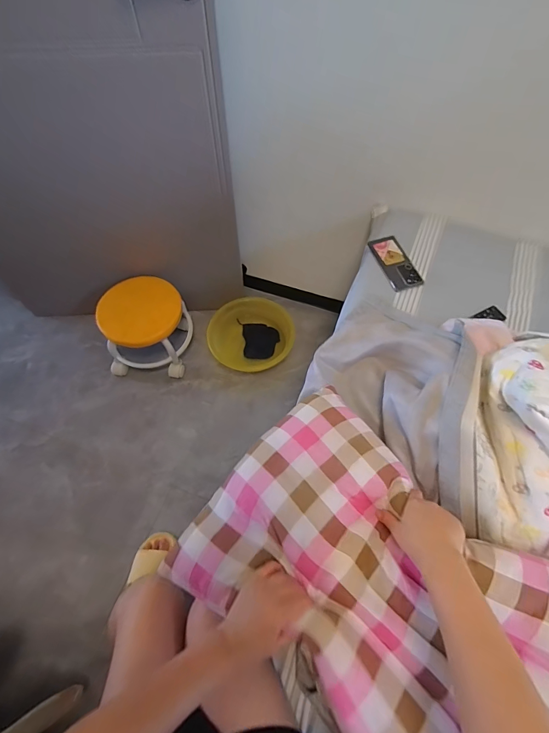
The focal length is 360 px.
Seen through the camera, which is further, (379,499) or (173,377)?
(173,377)

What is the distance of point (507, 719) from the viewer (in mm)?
291

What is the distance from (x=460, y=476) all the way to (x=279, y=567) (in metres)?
0.297

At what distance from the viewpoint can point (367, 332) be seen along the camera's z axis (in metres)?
0.750

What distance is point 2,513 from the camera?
1029 millimetres

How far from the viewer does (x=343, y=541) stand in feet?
1.645

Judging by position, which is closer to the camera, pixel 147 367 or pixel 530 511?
pixel 530 511

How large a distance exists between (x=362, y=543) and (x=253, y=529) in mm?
154

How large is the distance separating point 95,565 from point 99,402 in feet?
1.549

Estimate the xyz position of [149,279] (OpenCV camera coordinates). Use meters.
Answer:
(-0.388, -0.270, 1.120)

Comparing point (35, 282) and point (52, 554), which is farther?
point (35, 282)

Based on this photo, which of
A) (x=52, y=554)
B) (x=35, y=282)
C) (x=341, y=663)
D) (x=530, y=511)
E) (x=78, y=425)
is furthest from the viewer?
(x=35, y=282)

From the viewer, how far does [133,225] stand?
4.051 ft

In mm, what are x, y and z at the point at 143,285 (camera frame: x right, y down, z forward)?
(-407, -251, 1118)

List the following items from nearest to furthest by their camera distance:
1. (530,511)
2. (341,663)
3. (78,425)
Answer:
1. (341,663)
2. (530,511)
3. (78,425)

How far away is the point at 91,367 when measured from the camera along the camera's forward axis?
1.244 meters

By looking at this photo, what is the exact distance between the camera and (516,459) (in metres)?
0.523

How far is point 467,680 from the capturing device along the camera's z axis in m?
0.327

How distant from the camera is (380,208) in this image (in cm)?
96.2

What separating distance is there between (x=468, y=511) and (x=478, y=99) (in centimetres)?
118.4

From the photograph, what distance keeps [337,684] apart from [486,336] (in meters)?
0.591

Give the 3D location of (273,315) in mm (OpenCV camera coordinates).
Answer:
(-3, -181, 1285)

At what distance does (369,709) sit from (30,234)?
1.461m
